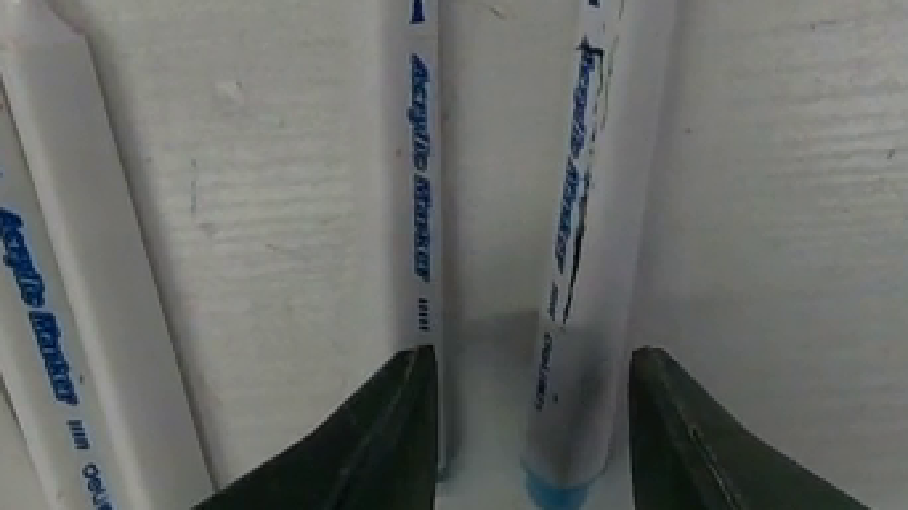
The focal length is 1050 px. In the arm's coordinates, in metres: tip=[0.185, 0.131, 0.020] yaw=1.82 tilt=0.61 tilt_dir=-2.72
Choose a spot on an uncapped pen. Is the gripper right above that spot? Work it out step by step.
Uncapped pen: pixel (590, 166)
Where the gripper would land: (536, 319)
Gap right in the image ≈ 0.008 m
Gap up in the image ≈ 0.024 m
Image right, in the arm's axes = (cos(yaw), sin(yaw)) = (cos(1.82), sin(1.82)) = (-0.247, 0.969)
Image up, in the arm's axes = (-sin(yaw), cos(yaw)) = (-0.969, -0.247)
Move = gap right × image right + gap up × image up = 0.008 × (-0.247, 0.969) + 0.024 × (-0.969, -0.247) = (-0.025, 0.002) m
Target = tip + move = (0.185, 0.131) + (-0.025, 0.002) = (0.160, 0.133) m
Distance to move = √((-0.025)² + 0.002²) = 0.025 m
Lined up (within 0.02 m)? 0.025 ≥ 0.02, so no
